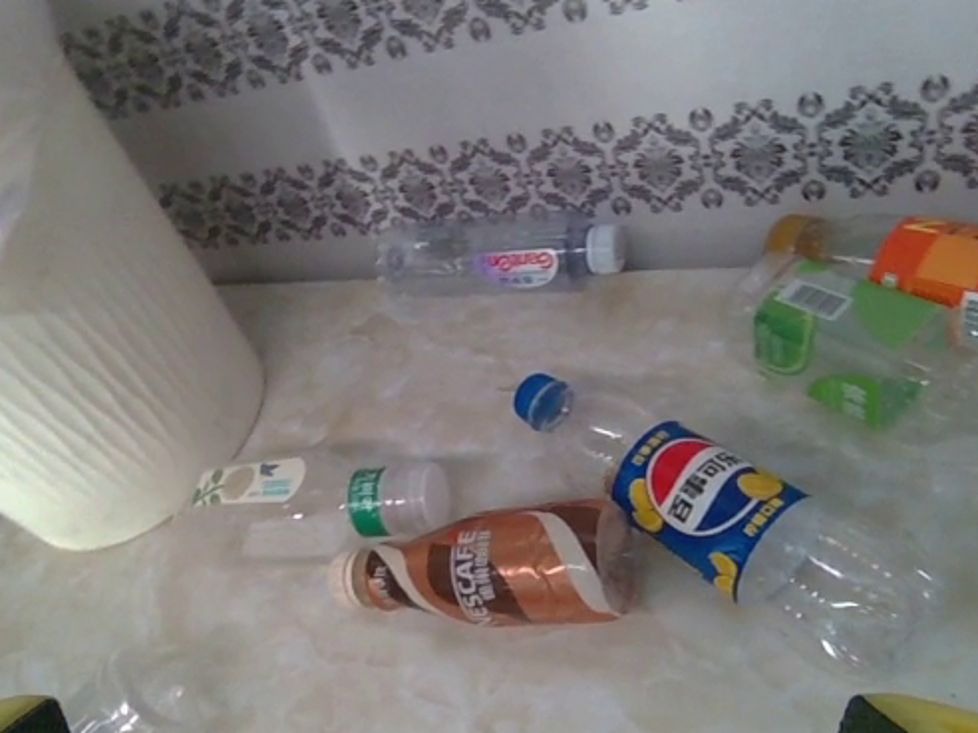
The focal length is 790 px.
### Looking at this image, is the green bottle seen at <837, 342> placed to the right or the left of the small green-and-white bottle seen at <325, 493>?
right

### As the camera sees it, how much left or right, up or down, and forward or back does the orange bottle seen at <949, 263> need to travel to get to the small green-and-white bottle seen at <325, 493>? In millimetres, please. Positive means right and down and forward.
[-315, 117, 67]

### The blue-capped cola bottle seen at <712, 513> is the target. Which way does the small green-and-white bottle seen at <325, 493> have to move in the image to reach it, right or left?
right

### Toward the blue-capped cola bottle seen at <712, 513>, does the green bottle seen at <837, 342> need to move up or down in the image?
down

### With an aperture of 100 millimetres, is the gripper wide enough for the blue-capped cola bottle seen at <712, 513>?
yes

